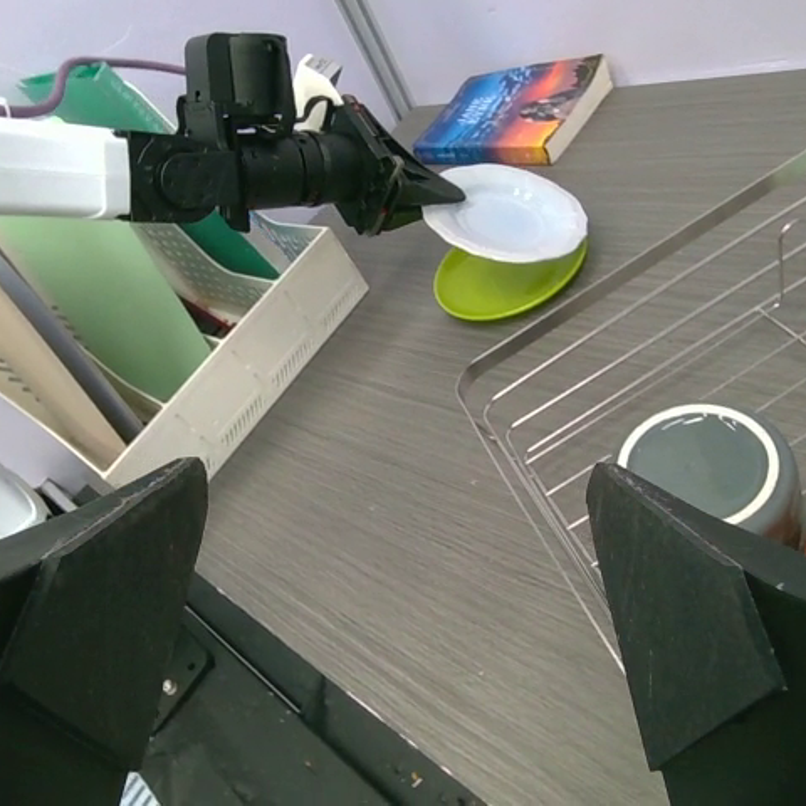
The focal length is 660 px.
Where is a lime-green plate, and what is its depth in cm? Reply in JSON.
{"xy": [477, 289], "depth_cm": 63.4}
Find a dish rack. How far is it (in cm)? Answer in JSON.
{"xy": [791, 306], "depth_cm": 47.0}
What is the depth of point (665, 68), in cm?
72.0
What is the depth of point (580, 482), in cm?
45.8
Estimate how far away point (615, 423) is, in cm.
47.5
